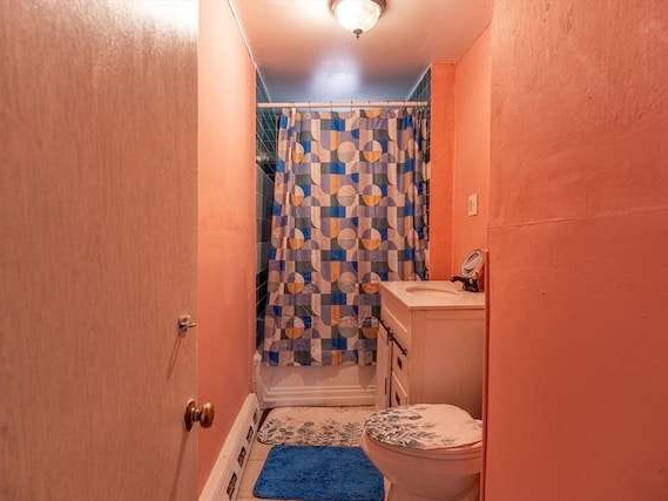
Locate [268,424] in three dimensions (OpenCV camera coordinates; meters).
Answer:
(-0.40, 1.07, 2.19)

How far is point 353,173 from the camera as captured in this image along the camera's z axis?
2359 mm

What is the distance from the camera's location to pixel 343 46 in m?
2.07

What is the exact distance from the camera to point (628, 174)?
410 millimetres

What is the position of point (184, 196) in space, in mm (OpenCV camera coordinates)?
(-285, -104, 690)

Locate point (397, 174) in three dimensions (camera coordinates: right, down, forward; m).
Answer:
(0.42, -0.51, 2.36)

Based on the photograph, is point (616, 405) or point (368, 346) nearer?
point (616, 405)

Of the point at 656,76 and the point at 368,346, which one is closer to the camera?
the point at 656,76

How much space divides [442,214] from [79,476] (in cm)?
219

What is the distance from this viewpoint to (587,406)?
0.47 metres

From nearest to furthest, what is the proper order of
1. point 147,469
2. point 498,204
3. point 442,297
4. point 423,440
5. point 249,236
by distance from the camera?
point 147,469
point 498,204
point 423,440
point 442,297
point 249,236

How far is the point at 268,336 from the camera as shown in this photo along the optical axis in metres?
2.36

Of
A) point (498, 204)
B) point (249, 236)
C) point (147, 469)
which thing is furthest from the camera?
point (249, 236)

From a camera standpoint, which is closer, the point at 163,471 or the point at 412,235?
the point at 163,471

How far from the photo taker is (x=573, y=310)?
0.50m

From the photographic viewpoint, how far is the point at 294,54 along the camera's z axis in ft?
7.12

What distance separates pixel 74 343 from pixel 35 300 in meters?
0.07

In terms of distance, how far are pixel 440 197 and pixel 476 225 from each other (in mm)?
384

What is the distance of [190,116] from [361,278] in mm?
1786

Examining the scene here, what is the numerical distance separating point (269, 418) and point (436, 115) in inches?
86.9

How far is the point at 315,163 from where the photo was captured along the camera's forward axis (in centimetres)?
235

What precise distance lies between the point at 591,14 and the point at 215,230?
1313 millimetres

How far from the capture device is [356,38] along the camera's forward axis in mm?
1969
